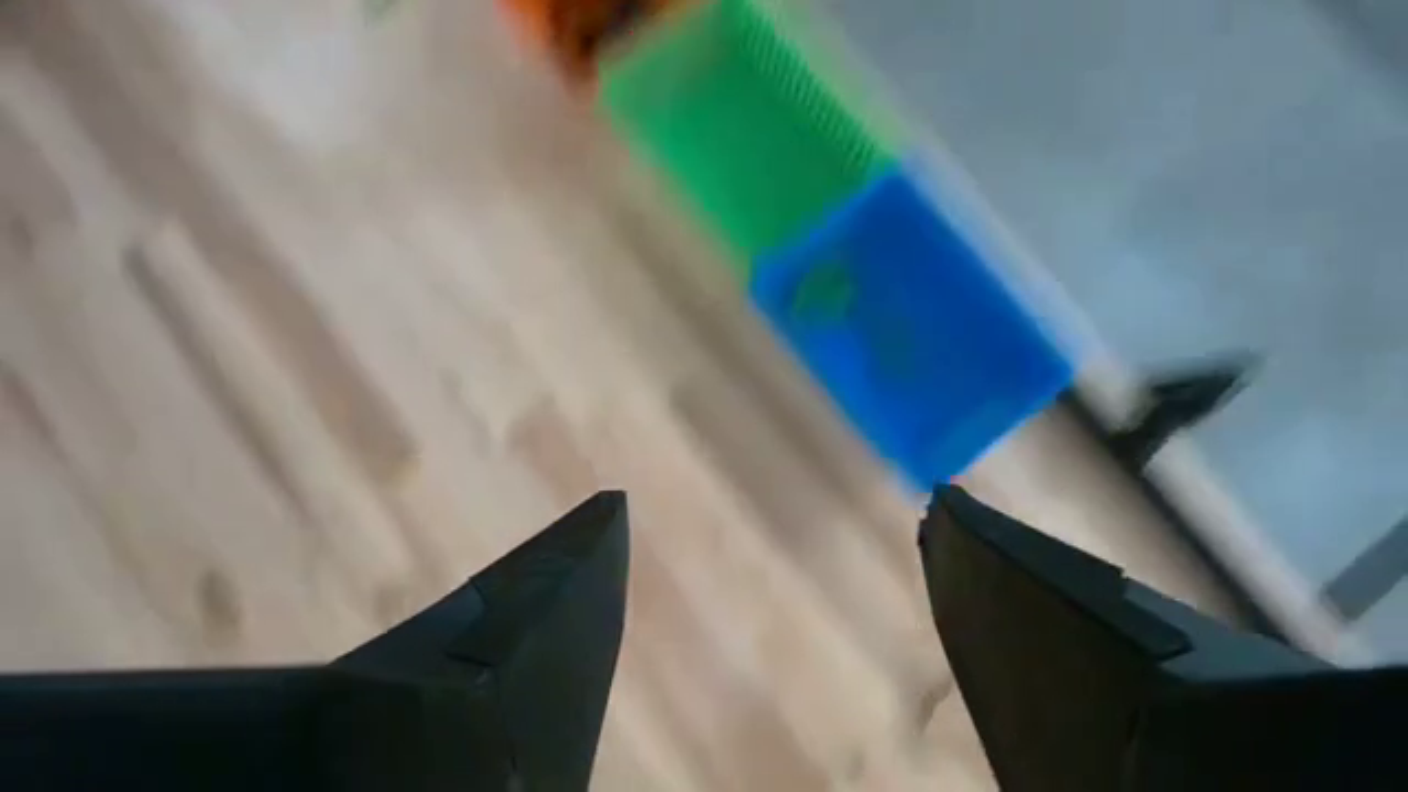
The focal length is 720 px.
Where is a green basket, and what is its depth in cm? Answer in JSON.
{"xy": [720, 106], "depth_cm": 45.9}
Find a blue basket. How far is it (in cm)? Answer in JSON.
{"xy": [907, 328], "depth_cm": 43.7}
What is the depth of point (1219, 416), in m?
1.273
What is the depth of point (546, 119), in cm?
46.4
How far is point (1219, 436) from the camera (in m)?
1.268
